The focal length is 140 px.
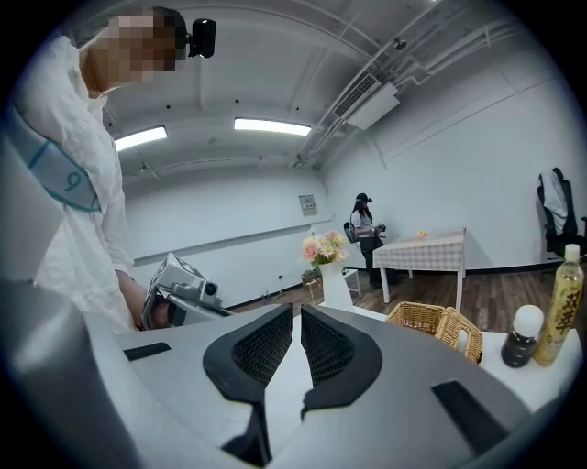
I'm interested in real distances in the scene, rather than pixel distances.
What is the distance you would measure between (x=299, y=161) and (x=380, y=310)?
10.642 ft

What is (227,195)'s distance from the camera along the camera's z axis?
2609mm

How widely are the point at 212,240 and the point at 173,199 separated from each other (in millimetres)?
1161

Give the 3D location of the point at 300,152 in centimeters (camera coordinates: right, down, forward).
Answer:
(14.2, -170.8, 261.5)

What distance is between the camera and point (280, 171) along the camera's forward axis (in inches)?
123.62

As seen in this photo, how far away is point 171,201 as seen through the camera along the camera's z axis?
2.158 meters

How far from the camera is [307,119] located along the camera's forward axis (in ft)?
7.332

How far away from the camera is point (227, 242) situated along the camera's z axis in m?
2.566

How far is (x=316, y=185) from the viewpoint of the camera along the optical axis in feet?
11.532

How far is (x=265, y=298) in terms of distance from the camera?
2.647 meters

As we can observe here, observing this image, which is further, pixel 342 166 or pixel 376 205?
pixel 342 166

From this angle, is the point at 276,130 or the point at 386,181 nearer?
the point at 276,130

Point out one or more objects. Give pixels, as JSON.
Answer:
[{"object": "box", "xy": [431, 321]}]

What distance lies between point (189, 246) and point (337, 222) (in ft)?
10.936

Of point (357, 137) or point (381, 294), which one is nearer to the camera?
point (381, 294)

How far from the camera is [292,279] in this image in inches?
118.49

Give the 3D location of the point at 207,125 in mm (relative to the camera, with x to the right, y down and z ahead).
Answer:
(-1285, -1654, 1557)

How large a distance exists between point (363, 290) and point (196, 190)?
3.588m
